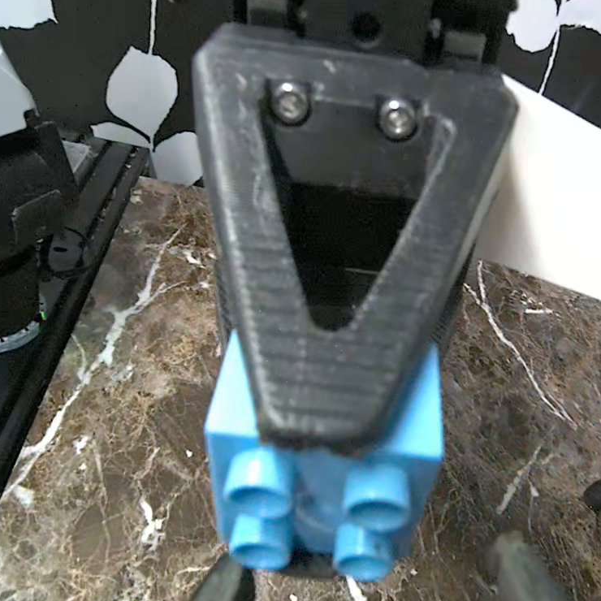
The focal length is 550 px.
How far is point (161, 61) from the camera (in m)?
0.616
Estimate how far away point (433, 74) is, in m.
0.113
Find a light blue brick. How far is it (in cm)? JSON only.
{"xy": [358, 503], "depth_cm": 7.6}
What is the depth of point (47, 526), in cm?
31.1
